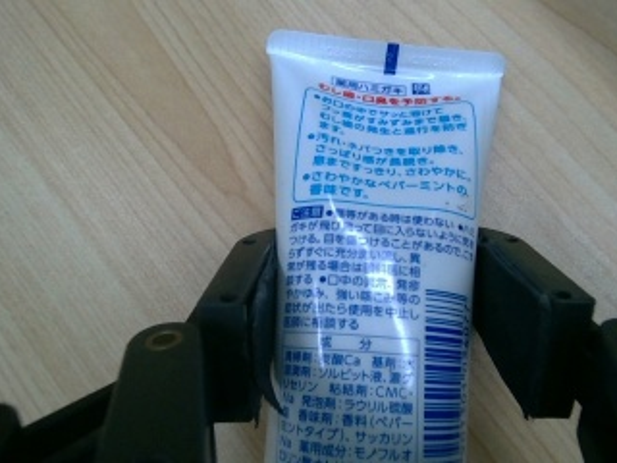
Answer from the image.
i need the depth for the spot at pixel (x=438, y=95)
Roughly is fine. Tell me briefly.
Approximately 9 cm.
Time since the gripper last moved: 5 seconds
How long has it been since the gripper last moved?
It has been 5 seconds since the gripper last moved.
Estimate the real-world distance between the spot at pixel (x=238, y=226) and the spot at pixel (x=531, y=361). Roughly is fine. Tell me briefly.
Somewhere around 8 cm.
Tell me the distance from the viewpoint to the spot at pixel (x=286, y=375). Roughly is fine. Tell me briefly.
Close to 8 cm.
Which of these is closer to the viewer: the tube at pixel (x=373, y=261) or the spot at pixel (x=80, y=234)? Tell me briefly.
The tube at pixel (x=373, y=261) is closer to the camera.
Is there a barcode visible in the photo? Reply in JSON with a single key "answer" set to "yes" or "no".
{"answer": "yes"}
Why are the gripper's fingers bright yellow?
The gripper's fingers aren't yellow; they are black.
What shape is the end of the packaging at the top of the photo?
It is a flat, straight-edged crimped end.
